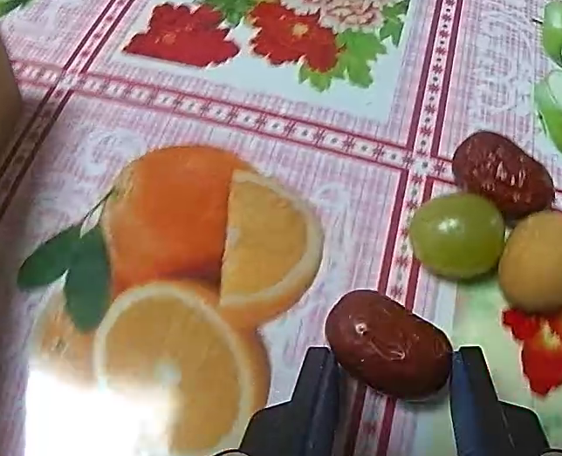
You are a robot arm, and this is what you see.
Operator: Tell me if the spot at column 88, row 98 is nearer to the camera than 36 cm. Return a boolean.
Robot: True
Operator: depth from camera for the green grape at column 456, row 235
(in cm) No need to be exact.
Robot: Approx. 13 cm.
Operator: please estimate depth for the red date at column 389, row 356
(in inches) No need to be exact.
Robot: Approx. 5 in.
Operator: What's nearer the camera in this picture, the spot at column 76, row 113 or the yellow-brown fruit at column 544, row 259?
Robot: The yellow-brown fruit at column 544, row 259.
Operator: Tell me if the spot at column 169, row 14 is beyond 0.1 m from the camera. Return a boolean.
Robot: True
